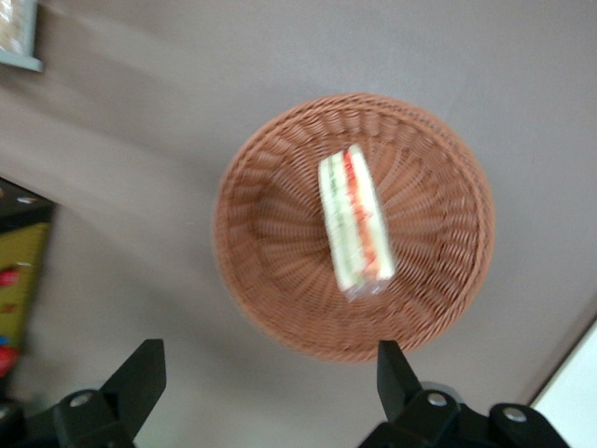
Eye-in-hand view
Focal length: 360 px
> Would the red button at x=9, y=277 have to move leftward in the picture to reach its centre?
no
> To get the red button at x=9, y=277 out of the picture by the shortest sideways route, do I slide it left or right?
left
